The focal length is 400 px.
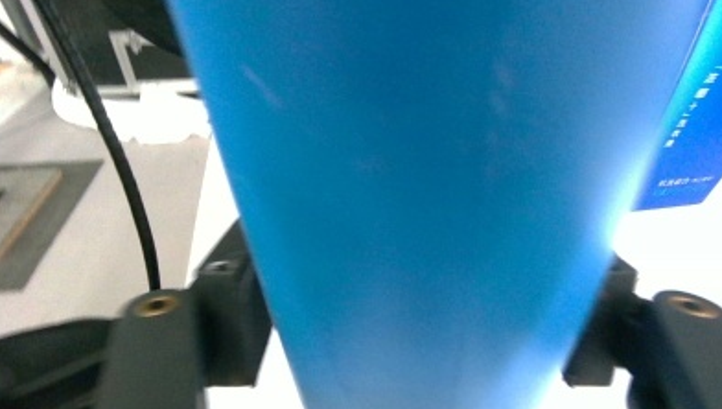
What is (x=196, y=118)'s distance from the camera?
1712 mm

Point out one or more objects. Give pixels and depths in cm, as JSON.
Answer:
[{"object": "blue box", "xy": [697, 124], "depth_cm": 25.6}]

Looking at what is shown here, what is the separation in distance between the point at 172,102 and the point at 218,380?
6.173 feet

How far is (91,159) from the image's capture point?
5.234 feet

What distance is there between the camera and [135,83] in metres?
1.712

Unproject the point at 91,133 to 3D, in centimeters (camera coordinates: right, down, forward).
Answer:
(-118.7, -31.2, 174.3)

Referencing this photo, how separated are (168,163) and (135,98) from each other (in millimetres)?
417

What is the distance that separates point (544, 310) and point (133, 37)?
191.2 centimetres

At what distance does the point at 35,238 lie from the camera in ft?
4.105

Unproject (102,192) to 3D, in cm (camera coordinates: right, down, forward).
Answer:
(-93.8, -4.3, 143.7)

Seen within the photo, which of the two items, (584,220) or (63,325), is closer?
(584,220)

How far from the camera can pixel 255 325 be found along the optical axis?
0.260 feet

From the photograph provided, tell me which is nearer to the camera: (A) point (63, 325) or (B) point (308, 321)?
(B) point (308, 321)

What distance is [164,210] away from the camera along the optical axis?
1365mm

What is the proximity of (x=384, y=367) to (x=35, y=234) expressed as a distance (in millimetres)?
1591

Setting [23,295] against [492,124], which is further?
[23,295]

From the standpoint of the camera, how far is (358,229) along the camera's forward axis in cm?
5.0

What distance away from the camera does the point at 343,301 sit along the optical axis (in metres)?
0.059
